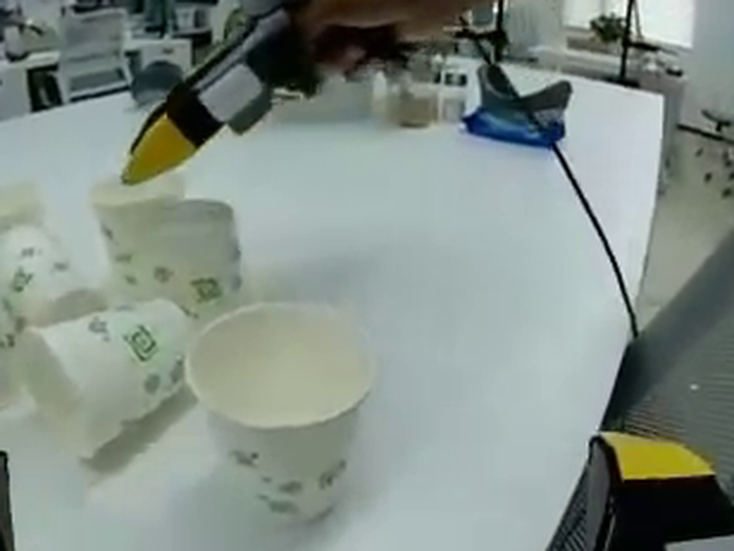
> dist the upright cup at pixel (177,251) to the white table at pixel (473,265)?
~25.5 cm
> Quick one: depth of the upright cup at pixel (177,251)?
~27.3 cm
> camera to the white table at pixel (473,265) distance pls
~43.1 cm
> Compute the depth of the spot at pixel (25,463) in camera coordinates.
~20.9 cm
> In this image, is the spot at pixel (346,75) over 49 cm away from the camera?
nope
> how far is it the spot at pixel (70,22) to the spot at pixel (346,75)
~305.9 cm
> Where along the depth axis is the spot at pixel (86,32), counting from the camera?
~249.6 cm
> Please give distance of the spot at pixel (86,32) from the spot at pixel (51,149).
~252.8 cm
